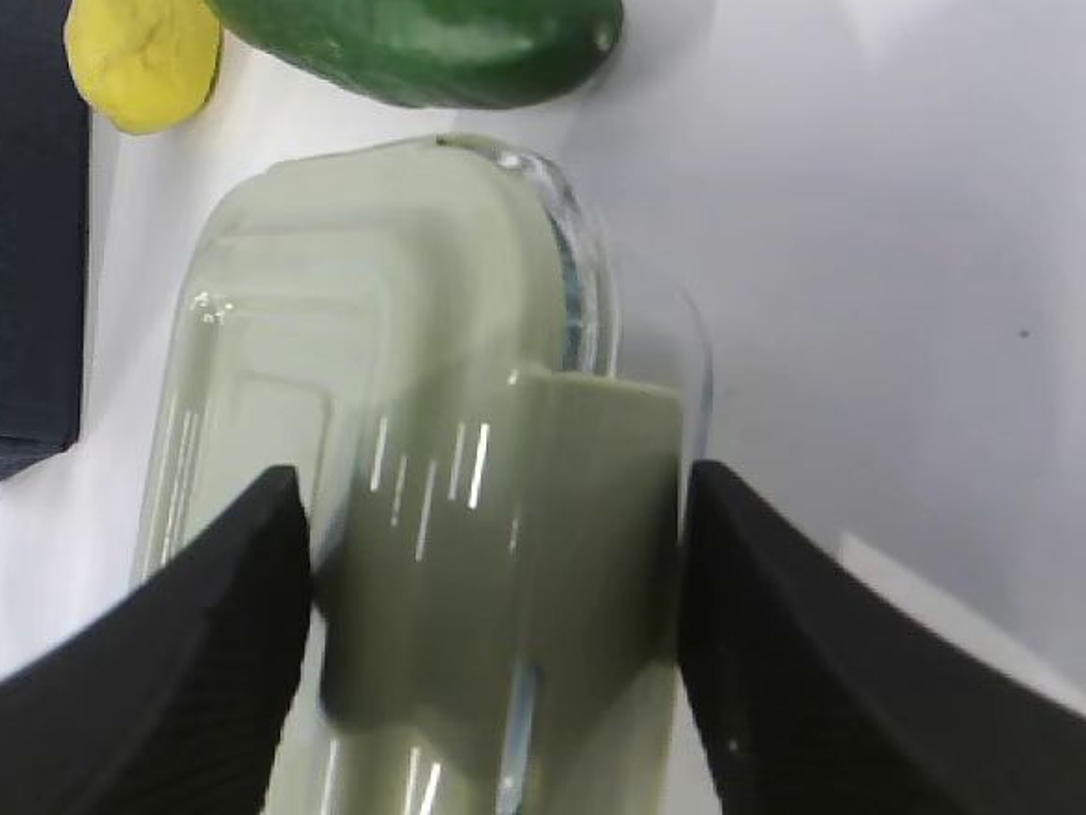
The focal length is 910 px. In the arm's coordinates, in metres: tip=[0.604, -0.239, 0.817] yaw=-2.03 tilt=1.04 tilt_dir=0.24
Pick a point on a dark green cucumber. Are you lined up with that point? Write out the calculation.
Dark green cucumber: pixel (414, 15)
Where the gripper would land if it went straight down: (487, 526)
Error right in the image ≈ -0.030 m
Error up in the image ≈ 0.100 m
Image right, in the arm's axes = (cos(yaw), sin(yaw)) = (cos(-2.03), sin(-2.03)) = (-0.443, -0.896)
Image up, in the arm's axes = (-sin(yaw), cos(yaw)) = (0.896, -0.443)
Move = error right × image right + error up × image up = -0.030 × (-0.443, -0.896) + 0.100 × (0.896, -0.443) = (0.103, -0.017) m
Target = tip + move = (0.604, -0.239) + (0.103, -0.017) = (0.707, -0.256) m
Distance to move = √(0.103² + (-0.017)²) = 0.104 m
Lined up (within 0.02 m)? 0.104 ≥ 0.02, so no
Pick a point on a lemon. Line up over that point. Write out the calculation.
Lemon: pixel (143, 34)
Where the gripper would land if it went straight down: (487, 526)
Error right in the image ≈ -0.175 m
Error up in the image ≈ 0.172 m
Image right, in the arm's axes = (cos(yaw), sin(yaw)) = (cos(-2.03), sin(-2.03)) = (-0.443, -0.896)
Image up, in the arm's axes = (-sin(yaw), cos(yaw)) = (0.896, -0.443)
Move = error right × image right + error up × image up = -0.175 × (-0.443, -0.896) + 0.172 × (0.896, -0.443) = (0.232, 0.081) m
Target = tip + move = (0.604, -0.239) + (0.232, 0.081) = (0.836, -0.158) m
Distance to move = √(0.232² + 0.081²) = 0.246 m
Lined up to begin with (within 0.02 m)? 0.246 ≥ 0.02, so no
